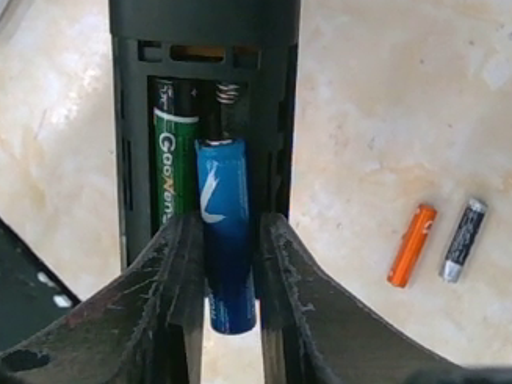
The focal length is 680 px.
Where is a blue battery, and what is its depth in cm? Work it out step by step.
Pixel: (221, 223)
Endpoints: (220, 140), (232, 334)
Apparent size = √((232 - 220)² + (334 - 140)²) = 194 px
Real size ≈ 4.1 cm
Distance = focal length · real size / apparent size = 680 · 4.1 / 194 = 14.4 cm
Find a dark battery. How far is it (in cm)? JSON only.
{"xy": [464, 239], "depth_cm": 33.3}
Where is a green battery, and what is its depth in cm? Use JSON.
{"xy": [171, 162], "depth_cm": 14.3}
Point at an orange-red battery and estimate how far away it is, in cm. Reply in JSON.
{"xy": [411, 245], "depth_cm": 34.0}
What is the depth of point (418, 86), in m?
0.349
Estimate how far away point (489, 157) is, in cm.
33.9
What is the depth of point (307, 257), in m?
0.113
